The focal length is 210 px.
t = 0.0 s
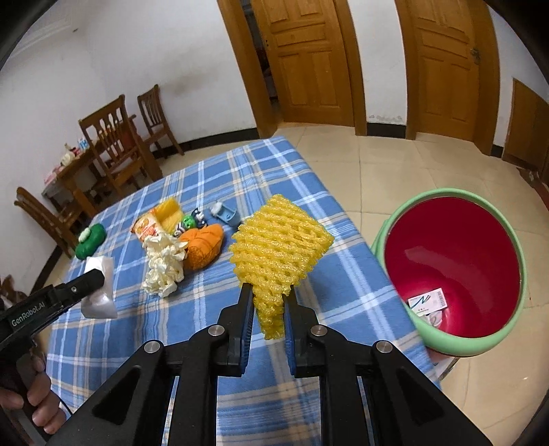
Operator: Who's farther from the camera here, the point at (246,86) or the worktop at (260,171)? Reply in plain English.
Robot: Comparing the point at (246,86) with the worktop at (260,171), the object at greater depth is the point at (246,86).
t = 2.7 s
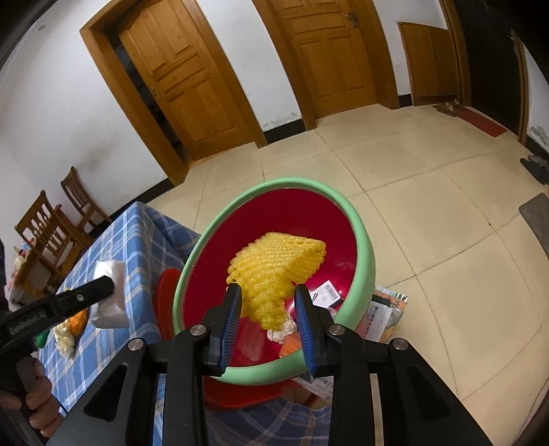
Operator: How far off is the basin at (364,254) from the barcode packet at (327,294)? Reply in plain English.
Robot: Straight-line distance, the barcode packet at (327,294) to the basin at (364,254): 0.248 metres.
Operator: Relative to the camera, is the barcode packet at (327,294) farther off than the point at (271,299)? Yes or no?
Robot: Yes.
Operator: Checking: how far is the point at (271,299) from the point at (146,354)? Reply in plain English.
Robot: Going straight from the point at (271,299) to the point at (146,354) covers 0.073 metres.
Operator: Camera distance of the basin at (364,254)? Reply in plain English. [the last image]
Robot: The distance from the camera to the basin at (364,254) is 0.164 metres.
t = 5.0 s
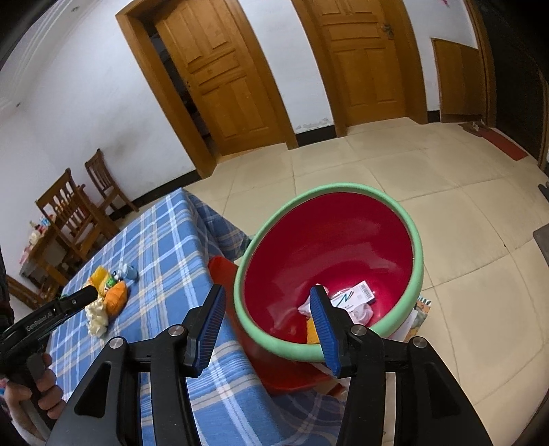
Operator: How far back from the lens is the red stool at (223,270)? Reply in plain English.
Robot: In camera coordinates, the red stool at (223,270) has a depth of 0.373 metres.
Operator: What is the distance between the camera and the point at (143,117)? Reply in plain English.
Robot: From the lens, the point at (143,117) is about 1.472 metres away.
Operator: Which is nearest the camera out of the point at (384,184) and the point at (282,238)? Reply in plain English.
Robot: Comparing the point at (384,184) with the point at (282,238), the nearer to the camera is the point at (282,238).
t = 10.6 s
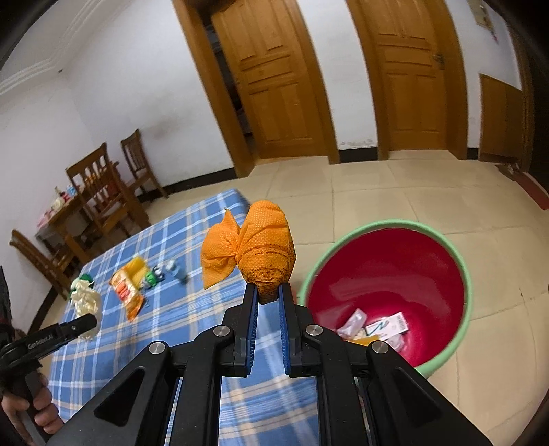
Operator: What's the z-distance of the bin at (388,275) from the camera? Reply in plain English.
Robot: Looking through the camera, the bin at (388,275) is about 0.353 metres away.
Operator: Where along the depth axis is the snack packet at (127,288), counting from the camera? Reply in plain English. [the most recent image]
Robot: The snack packet at (127,288) lies at roughly 0.289 metres from the camera.
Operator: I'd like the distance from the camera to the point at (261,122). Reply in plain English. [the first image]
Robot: The range from the camera to the point at (261,122) is 1.755 metres.
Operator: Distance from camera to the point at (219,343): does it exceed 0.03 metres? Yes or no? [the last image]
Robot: Yes.
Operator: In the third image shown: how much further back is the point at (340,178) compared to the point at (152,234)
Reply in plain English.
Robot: Depth-wise, the point at (340,178) exceeds the point at (152,234) by 0.840 metres.
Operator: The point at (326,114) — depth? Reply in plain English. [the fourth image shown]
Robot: The point at (326,114) sits 1.456 metres from the camera.
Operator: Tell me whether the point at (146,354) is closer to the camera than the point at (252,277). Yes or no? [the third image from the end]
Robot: Yes.
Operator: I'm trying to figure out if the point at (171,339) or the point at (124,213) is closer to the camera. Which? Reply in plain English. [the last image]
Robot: In the comparison between the point at (171,339) and the point at (124,213), the closer to the camera is the point at (171,339).
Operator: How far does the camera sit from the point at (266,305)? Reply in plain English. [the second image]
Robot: Relative to the camera, the point at (266,305) sits at a depth of 0.114 metres.
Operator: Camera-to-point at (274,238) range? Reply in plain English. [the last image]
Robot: From the lens, the point at (274,238) is about 0.123 metres away.
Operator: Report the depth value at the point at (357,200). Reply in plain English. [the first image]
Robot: The distance between the lens and the point at (357,200) is 1.038 metres.
